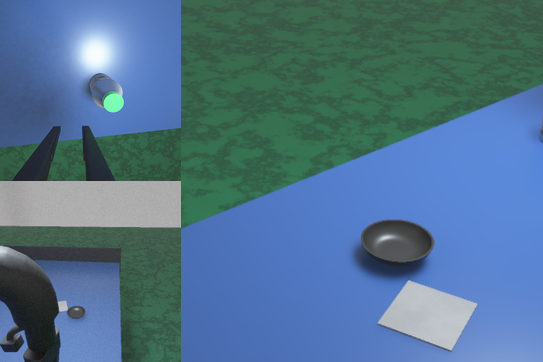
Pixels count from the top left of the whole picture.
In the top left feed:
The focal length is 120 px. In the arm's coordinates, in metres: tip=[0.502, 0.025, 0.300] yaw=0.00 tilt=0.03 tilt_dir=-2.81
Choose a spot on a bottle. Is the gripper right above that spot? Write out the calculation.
Bottle: pixel (106, 92)
Where the gripper would land: (77, 86)
Error right in the image ≈ 0.052 m
Error up in the image ≈ 0.020 m (measured in the arm's xy plane; from this camera angle, the point appears below the landing spot)
Image right, in the arm's axes = (cos(yaw), sin(yaw)) = (cos(0.00), sin(0.00)) = (1.000, 0.000)
Image up, in the arm's axes = (-sin(yaw), cos(yaw)) = (0.000, 1.000)
Move = error right * image right + error up * image up = 0.052 * (1.000, 0.000) + 0.020 * (0.000, 1.000) = (0.052, 0.020) m
Goal = tip + move = (0.502, 0.025) + (0.052, 0.020) = (0.554, 0.045) m
Length of the move = sqrt(0.052^2 + 0.020^2) = 0.056 m
Lined up (within 0.02 m)? 0.056 >= 0.02, so no
